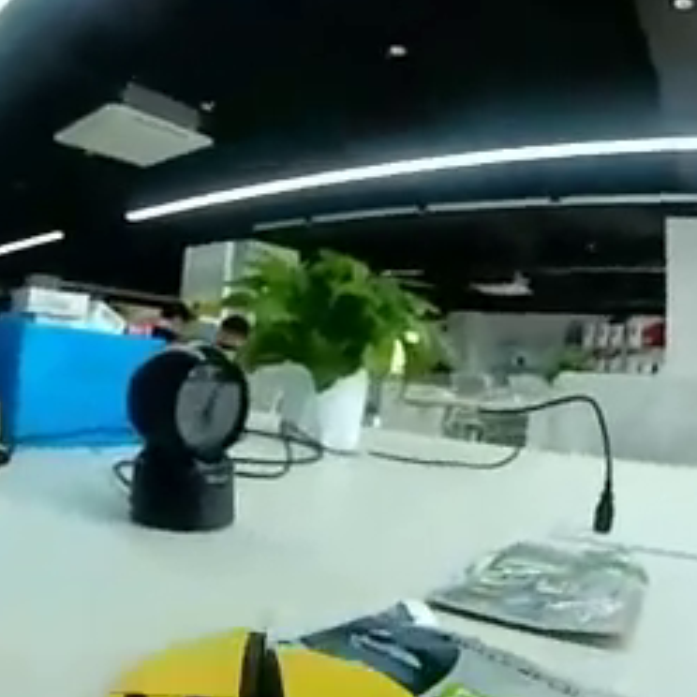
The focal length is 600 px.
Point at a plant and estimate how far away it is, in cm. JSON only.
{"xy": [333, 318], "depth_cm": 89.6}
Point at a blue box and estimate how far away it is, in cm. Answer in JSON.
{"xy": [60, 378], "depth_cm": 68.5}
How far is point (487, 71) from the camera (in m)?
3.120
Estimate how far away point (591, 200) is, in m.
4.447
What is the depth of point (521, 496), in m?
0.615
